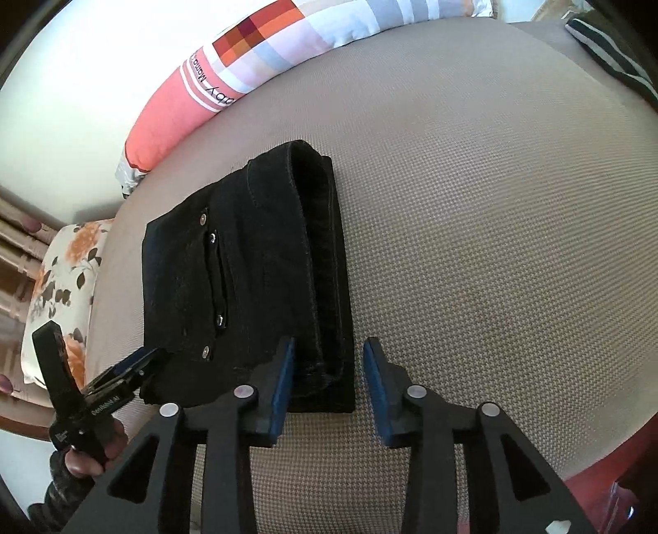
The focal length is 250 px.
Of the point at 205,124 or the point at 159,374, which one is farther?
the point at 205,124

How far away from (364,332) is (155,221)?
27.2cm

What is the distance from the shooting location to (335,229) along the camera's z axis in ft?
0.539

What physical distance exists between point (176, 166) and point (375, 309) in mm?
492

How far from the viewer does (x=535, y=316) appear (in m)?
0.104

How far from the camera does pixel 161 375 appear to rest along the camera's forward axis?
200 millimetres

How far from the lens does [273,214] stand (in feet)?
0.492

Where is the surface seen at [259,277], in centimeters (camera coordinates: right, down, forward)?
(-4.2, -0.1, 15.1)

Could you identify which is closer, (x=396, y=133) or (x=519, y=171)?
(x=519, y=171)

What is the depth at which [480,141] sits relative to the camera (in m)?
0.152

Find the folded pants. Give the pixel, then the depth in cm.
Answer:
(255, 279), 15.3 cm

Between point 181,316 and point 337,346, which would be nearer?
point 337,346

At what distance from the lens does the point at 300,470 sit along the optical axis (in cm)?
12.8

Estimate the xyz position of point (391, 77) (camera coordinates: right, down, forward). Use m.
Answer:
(0.076, -0.241, 0.224)

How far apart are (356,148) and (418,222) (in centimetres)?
9.9

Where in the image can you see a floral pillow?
[61, 283]

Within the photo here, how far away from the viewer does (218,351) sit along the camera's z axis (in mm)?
166

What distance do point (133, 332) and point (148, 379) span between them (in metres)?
0.138

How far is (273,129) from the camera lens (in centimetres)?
28.1

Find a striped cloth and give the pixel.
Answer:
[608, 54]
